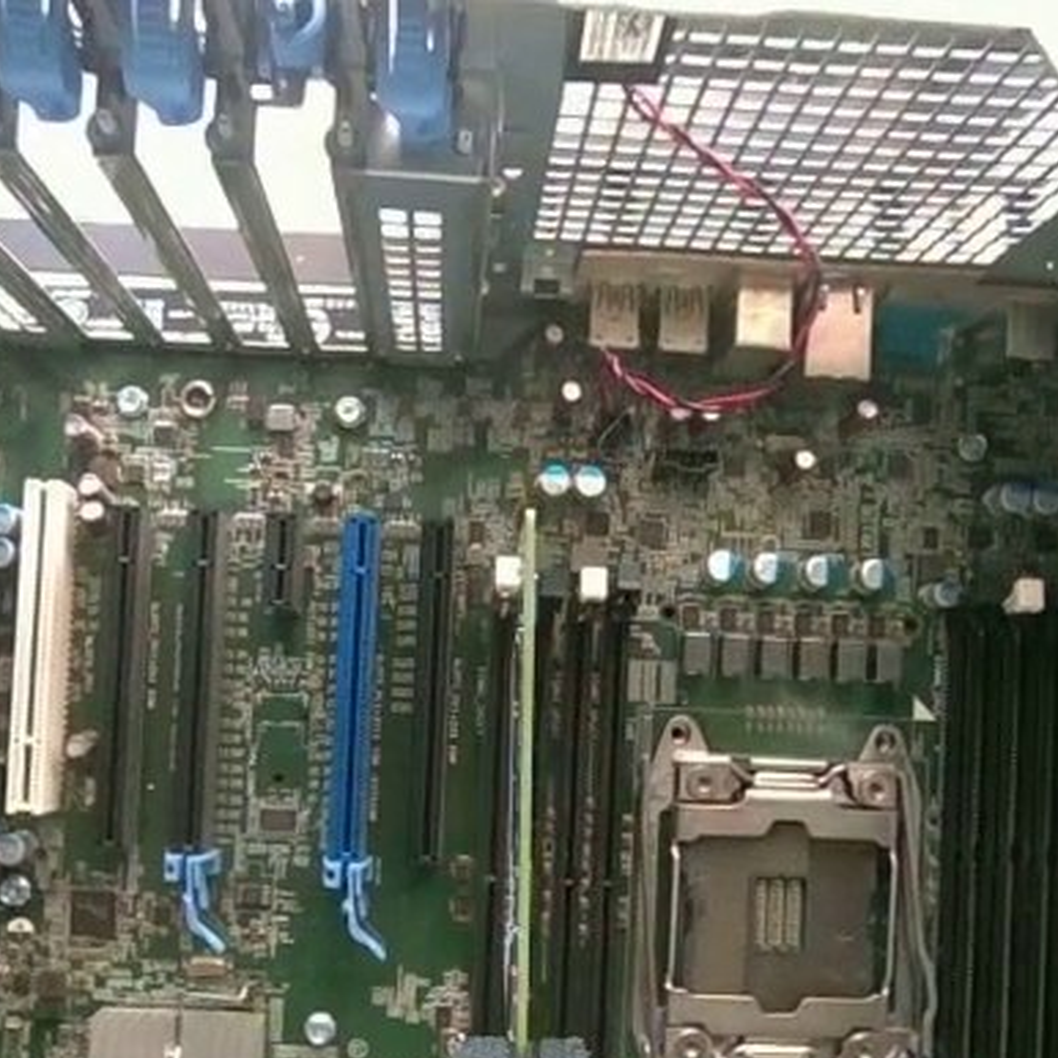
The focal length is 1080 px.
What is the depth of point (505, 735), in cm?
29.0
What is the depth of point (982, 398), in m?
0.297
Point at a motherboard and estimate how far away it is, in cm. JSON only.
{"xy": [398, 714], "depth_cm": 29.0}
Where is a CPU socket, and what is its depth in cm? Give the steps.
Location: (771, 892)
Endpoints: (634, 907), (902, 917)
Size in the image = √((902 − 634)² + (917 − 907)²) = 268 px
Physical size ≈ 7.1 cm
Distance = focal length × physical size ÷ size in the image = 1080 × 7.1 ÷ 268 = 28.6 cm
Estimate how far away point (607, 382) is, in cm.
29.0
